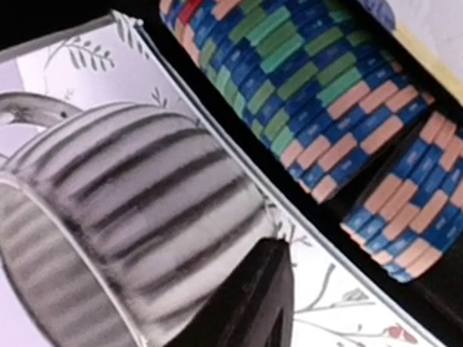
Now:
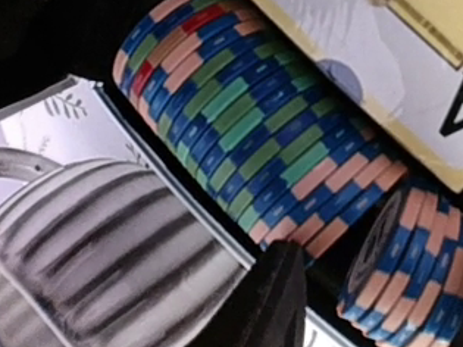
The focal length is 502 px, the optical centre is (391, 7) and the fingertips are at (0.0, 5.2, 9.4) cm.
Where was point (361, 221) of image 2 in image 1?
[387, 144]
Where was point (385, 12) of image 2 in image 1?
out of view
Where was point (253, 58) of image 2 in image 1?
out of view
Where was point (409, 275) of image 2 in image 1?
[418, 184]
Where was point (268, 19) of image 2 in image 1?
out of view
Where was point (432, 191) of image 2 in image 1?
[452, 120]
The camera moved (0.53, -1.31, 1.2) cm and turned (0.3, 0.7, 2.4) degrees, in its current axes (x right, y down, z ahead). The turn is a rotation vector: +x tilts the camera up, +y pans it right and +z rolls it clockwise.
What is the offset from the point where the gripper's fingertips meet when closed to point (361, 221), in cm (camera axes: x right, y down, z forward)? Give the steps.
Same point in image 1: (387, 144)
Lens distortion: too large to triangulate
Estimated depth ≈ 9.7 cm
Right of the camera ≈ -0.6 cm
Down from the camera ≈ 4.4 cm
From the fingertips = (right, down, depth) - fingertips = (-0.6, 4.4, 9.7) - (0.0, 5.2, 9.4) = (-0.6, -0.8, 0.3) cm
Between the fingers? maybe
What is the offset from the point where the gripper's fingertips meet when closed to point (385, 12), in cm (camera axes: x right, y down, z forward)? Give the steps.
Same point in image 1: out of view, so can't triangulate
Estimated depth ≈ 9.5 cm
Right of the camera = (x - centre x) * depth / focal length = (385 - 391) * 9.5 / 502 = -0.1 cm
Down from the camera = (y - centre y) * depth / focal length = (12 - 7) * 9.5 / 502 = 0.1 cm
From the fingertips = (right, down, depth) - fingertips = (-0.1, 0.1, 9.5) - (0.0, 5.2, 9.4) = (-0.1, -5.1, 0.1) cm
Between the fingers? no
